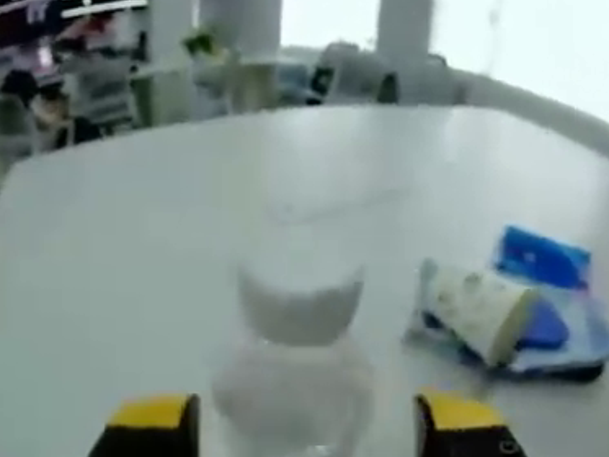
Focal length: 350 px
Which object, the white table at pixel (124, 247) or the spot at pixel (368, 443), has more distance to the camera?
the white table at pixel (124, 247)
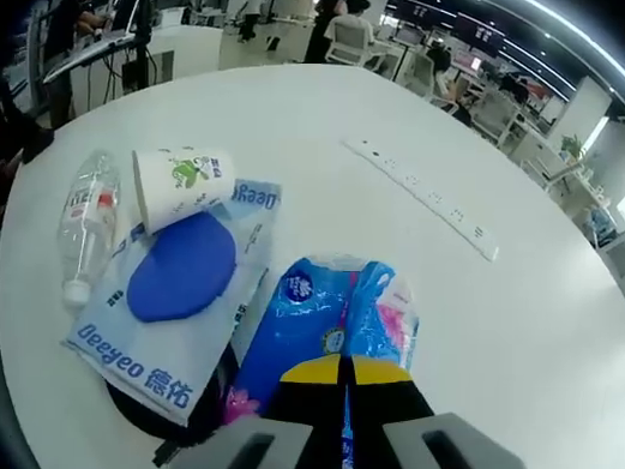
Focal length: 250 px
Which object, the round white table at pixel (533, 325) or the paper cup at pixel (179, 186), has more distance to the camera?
the round white table
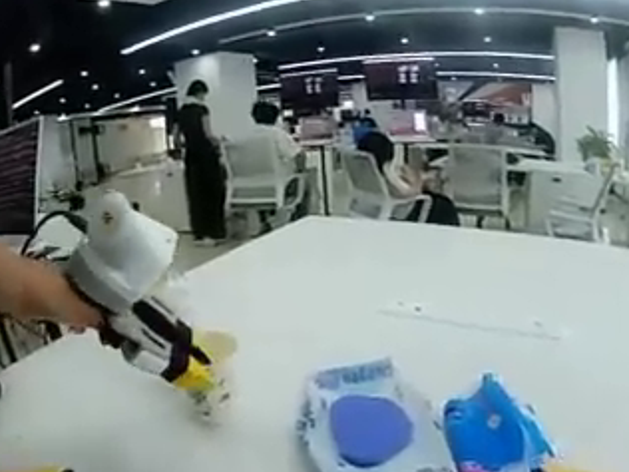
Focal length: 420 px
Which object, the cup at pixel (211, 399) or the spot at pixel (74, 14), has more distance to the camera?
the spot at pixel (74, 14)
